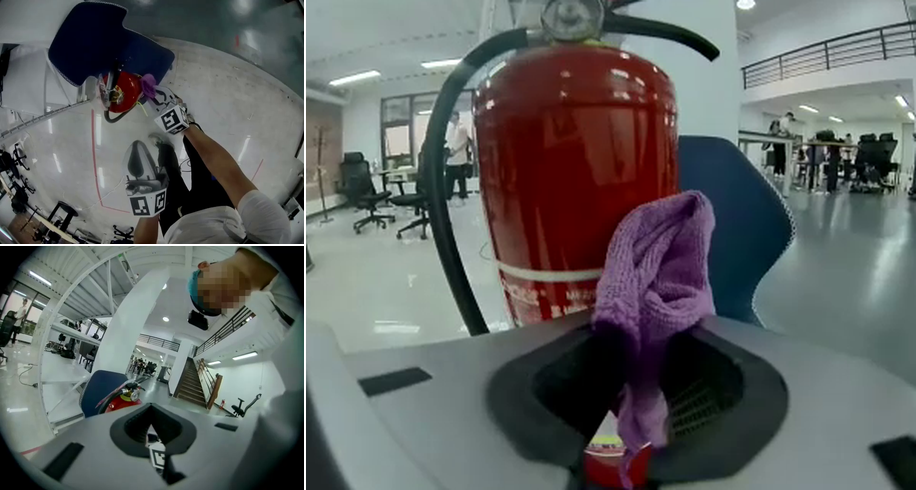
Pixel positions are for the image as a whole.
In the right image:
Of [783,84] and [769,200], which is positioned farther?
[783,84]

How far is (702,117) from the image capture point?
1.571 feet

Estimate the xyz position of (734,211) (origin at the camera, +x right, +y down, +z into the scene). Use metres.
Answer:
(0.237, -0.058, 0.403)

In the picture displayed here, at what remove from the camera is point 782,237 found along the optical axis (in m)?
0.37

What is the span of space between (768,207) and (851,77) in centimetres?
606.0

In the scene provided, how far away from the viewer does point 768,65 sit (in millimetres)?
4010

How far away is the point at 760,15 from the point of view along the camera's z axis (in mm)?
3325

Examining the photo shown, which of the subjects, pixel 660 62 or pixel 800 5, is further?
pixel 800 5

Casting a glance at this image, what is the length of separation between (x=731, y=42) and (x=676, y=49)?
17.1cm

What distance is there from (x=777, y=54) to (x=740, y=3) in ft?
5.46

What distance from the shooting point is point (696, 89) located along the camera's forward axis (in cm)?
45.0

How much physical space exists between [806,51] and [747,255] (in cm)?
670.3

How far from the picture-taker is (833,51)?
2.50 meters

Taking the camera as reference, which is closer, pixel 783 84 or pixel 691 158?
pixel 691 158

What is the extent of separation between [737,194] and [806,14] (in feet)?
23.09

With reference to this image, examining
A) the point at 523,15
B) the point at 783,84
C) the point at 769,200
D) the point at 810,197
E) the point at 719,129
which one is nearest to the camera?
the point at 769,200

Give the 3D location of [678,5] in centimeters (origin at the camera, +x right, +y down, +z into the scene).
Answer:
(14.7, -56.7, 35.3)

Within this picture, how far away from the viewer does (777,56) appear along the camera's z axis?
3.69 meters

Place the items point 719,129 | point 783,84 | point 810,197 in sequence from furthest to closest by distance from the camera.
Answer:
point 783,84, point 810,197, point 719,129

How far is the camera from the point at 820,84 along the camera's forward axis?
122.68 inches

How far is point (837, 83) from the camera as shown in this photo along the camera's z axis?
9.080 ft

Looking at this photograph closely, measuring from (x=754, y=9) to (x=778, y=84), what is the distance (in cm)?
213.5

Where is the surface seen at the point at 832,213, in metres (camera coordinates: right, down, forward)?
(1.983, -0.186, 1.528)
